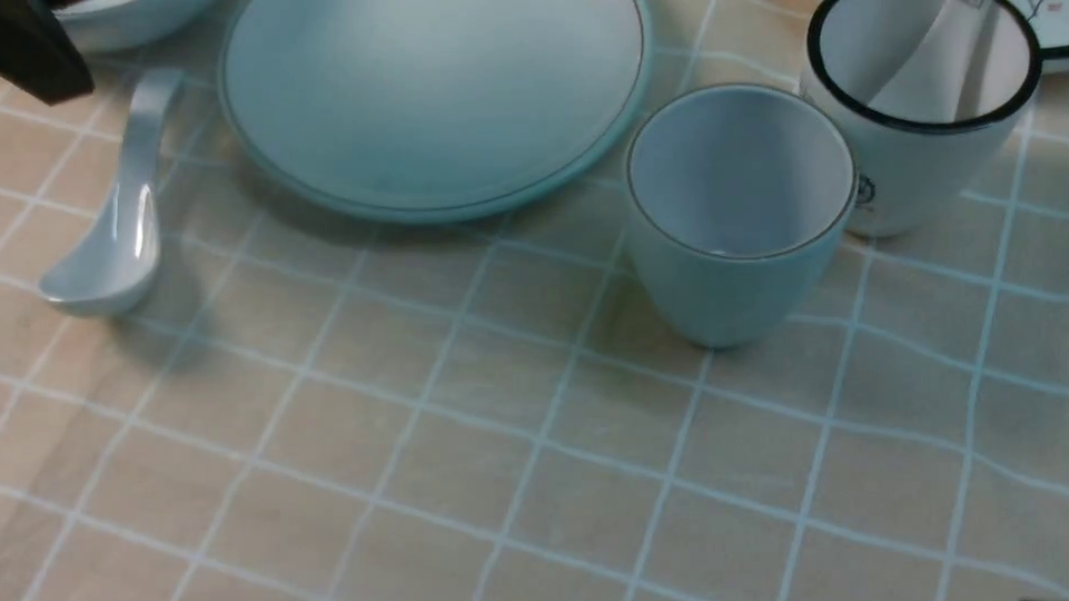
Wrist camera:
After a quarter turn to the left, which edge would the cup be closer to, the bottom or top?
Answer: top
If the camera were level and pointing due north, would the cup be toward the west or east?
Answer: east
